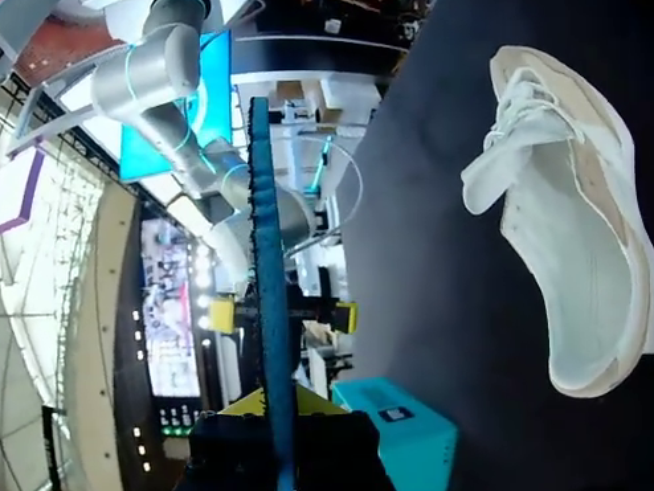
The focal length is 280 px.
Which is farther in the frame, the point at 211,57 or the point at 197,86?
the point at 211,57

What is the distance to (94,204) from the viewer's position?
4205mm

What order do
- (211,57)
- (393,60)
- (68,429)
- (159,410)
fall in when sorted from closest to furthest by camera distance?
(211,57), (393,60), (68,429), (159,410)

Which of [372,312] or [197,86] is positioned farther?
[372,312]

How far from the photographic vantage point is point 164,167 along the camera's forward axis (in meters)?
1.225

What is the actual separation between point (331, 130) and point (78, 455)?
6.707m

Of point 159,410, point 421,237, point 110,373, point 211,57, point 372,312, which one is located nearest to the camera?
point 421,237

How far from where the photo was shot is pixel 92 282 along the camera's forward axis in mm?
4071

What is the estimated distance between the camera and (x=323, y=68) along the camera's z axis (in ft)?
5.650

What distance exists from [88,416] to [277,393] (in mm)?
6304

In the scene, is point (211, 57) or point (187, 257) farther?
point (187, 257)

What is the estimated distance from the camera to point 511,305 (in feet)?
0.898

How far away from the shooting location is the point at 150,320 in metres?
5.330

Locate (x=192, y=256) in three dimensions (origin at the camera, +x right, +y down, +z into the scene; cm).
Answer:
(-316.3, 20.2, 609.6)

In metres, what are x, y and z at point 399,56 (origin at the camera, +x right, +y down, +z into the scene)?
(0.600, -1.455, 1.743)

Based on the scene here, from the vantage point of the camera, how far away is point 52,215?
10.053 ft

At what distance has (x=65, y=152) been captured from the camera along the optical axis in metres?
3.034

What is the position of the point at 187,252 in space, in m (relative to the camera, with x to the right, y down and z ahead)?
(-3.199, 0.099, 5.894)

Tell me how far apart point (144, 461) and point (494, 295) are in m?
7.359

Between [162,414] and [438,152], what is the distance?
747.8cm

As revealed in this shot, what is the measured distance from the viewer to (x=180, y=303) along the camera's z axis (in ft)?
18.621

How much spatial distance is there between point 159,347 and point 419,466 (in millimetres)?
6726

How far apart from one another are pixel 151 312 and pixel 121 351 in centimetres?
121.3
